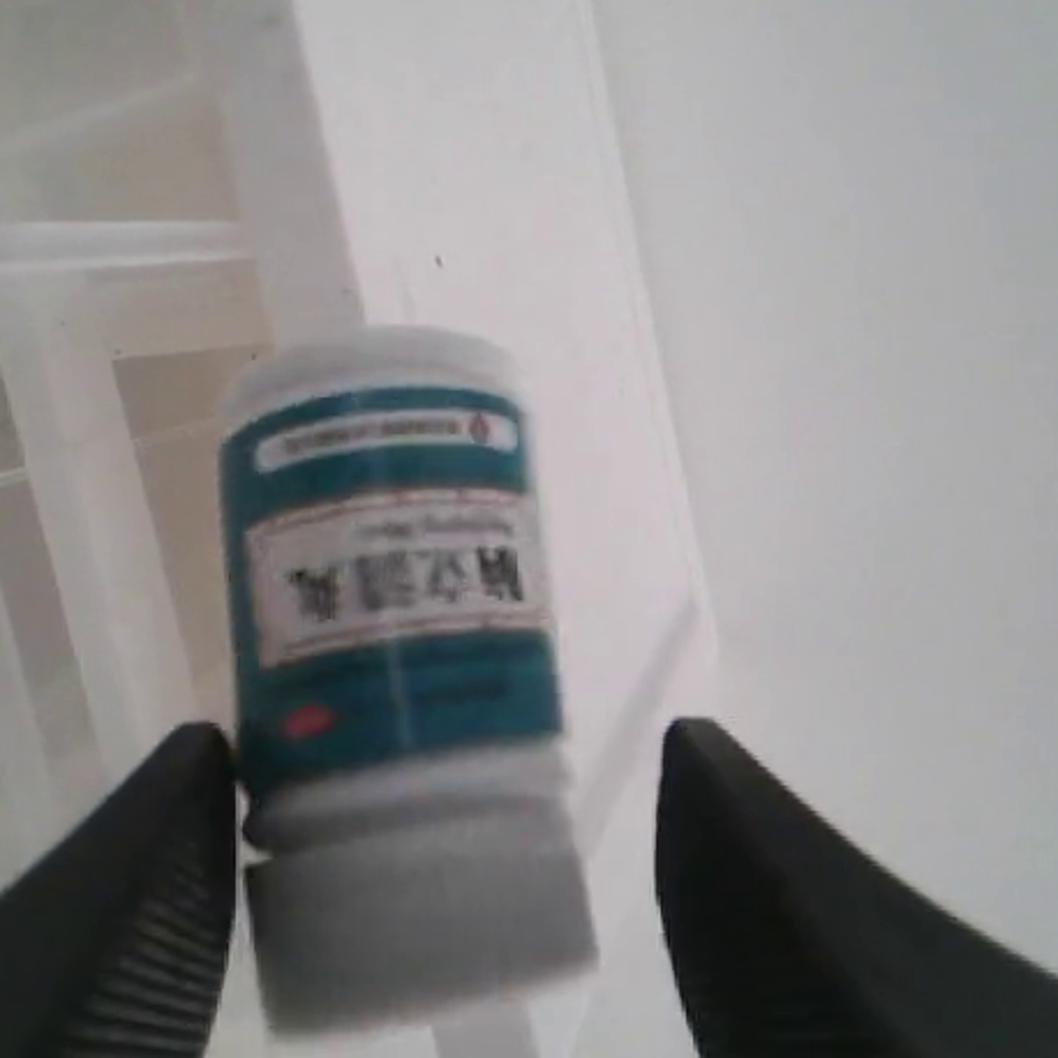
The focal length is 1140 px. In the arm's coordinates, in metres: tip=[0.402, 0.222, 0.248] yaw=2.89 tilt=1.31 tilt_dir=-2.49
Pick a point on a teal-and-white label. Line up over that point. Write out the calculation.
Teal-and-white label: at (391, 567)
Spot straight below the gripper: (453, 801)
Offset right in the image ≈ -0.022 m
Offset up in the image ≈ 0.017 m
Image right, in the arm's axes = (cos(yaw), sin(yaw)) = (cos(2.89), sin(2.89)) = (-0.969, 0.249)
Image up, in the arm's axes = (-sin(yaw), cos(yaw)) = (-0.249, -0.969)
Move = offset right × image right + offset up × image up = -0.022 × (-0.969, 0.249) + 0.017 × (-0.249, -0.969) = (0.017, -0.022) m
New position = tip + move = (0.402, 0.222) + (0.017, -0.022) = (0.419, 0.200) m
Length of the move = √(0.017² + (-0.022)²) = 0.028 m
Lined up before moving (within 0.02 m)? 0.028 ≥ 0.02, so no
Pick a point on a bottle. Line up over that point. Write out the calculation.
Bottle: at (396, 698)
Spot straight below the gripper: (453, 801)
Offset right in the image ≈ -0.018 m
Offset up in the image ≈ 0.005 m
Image right, in the arm's axes = (cos(yaw), sin(yaw)) = (cos(2.89), sin(2.89)) = (-0.969, 0.249)
Image up, in the arm's axes = (-sin(yaw), cos(yaw)) = (-0.249, -0.969)
Move = offset right × image right + offset up × image up = -0.018 × (-0.969, 0.249) + 0.005 × (-0.249, -0.969) = (0.016, -0.009) m
New position = tip + move = (0.402, 0.222) + (0.016, -0.009) = (0.418, 0.213) m
Length of the move = √(0.016² + (-0.009)²) = 0.018 m
Lined up before moving (within 0.02 m)? 0.018 < 0.02, so yes
